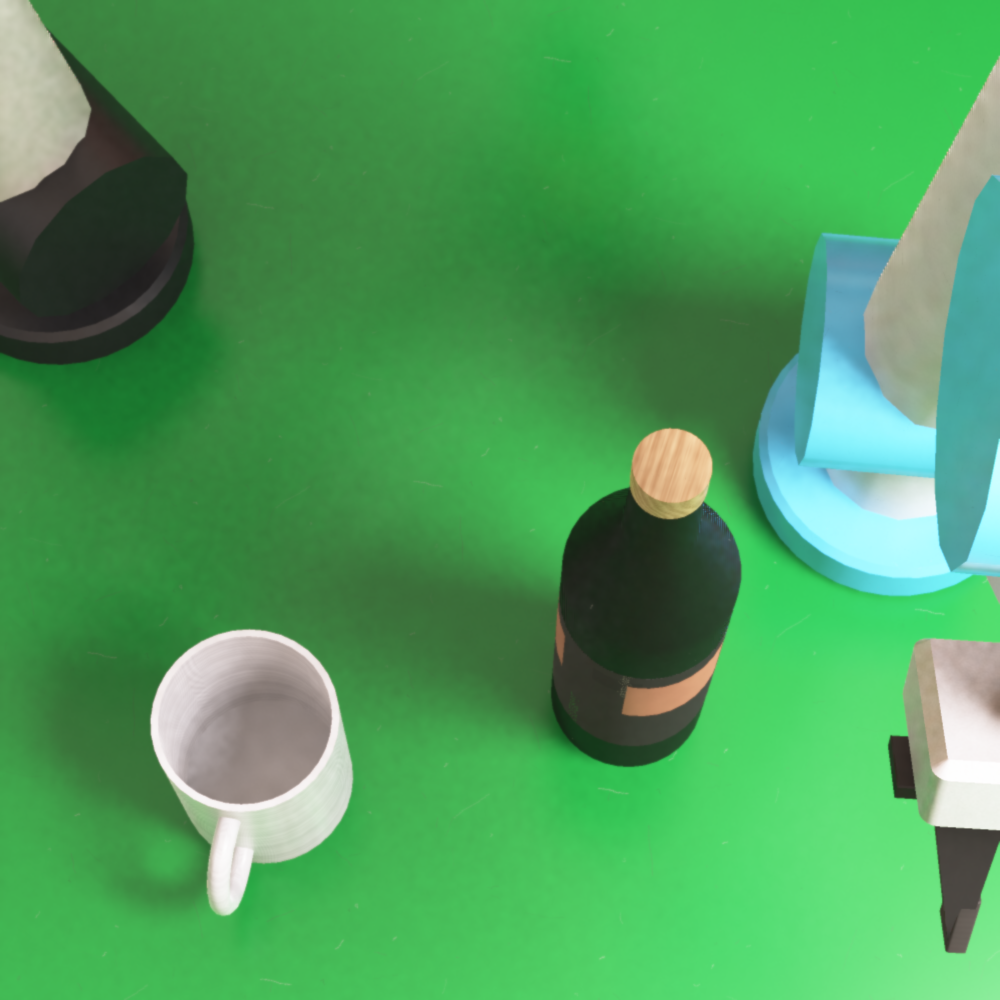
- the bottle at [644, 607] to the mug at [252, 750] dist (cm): 27.5
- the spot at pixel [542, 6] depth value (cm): 126.8
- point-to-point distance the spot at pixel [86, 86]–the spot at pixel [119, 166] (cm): 5.8
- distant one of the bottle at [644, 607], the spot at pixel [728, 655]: spot at pixel [728, 655]
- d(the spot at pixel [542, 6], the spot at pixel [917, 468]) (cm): 39.5
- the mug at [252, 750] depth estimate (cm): 110.7
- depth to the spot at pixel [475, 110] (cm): 124.4
